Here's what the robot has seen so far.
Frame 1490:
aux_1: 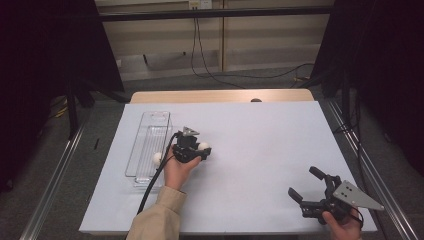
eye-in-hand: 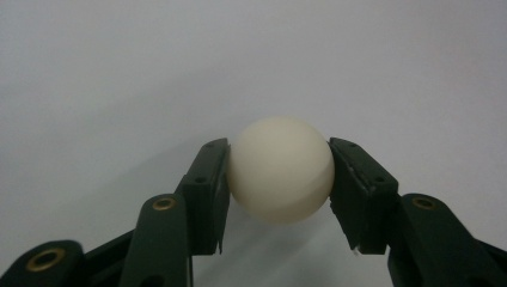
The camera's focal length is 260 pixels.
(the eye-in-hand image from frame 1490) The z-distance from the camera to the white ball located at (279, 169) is 7.2cm.
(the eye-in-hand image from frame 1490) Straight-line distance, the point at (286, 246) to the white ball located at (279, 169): 6.6cm.
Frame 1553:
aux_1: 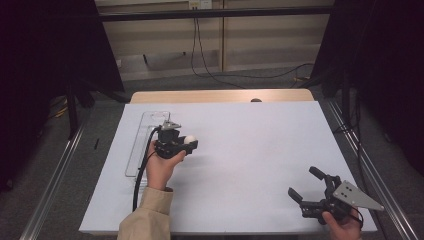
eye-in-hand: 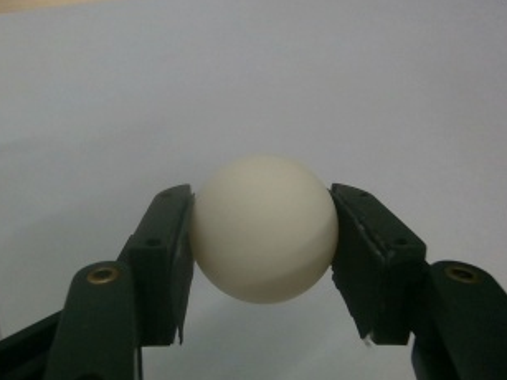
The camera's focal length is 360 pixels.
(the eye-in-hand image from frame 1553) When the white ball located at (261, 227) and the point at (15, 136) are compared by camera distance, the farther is the point at (15, 136).
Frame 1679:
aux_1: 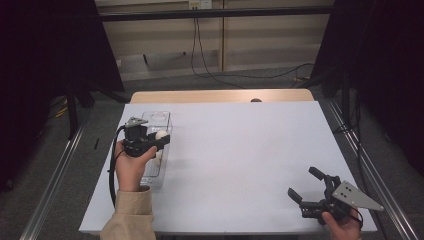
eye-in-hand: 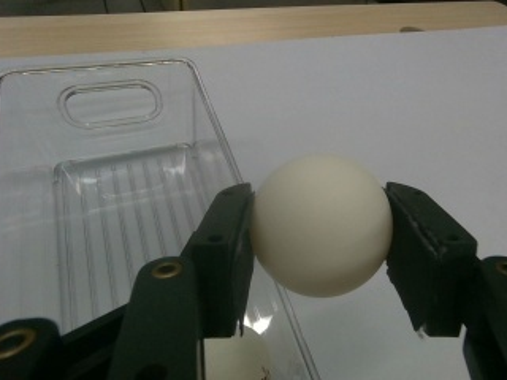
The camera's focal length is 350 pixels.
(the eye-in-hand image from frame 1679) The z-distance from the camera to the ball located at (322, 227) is 7.0cm.
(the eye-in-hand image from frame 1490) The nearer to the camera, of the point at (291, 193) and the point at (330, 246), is the point at (291, 193).
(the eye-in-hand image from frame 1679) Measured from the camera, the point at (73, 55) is 30.7cm away.
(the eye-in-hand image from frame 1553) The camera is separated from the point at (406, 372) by 17.7cm.
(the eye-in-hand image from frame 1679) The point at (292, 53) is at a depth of 34.8cm.
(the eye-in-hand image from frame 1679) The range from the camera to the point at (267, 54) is 34.1cm.
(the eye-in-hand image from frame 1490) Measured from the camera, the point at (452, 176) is 15.7cm away.
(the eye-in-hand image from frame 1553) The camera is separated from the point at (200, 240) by 8.4cm.
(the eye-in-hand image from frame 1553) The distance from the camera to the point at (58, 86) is 22.0cm.
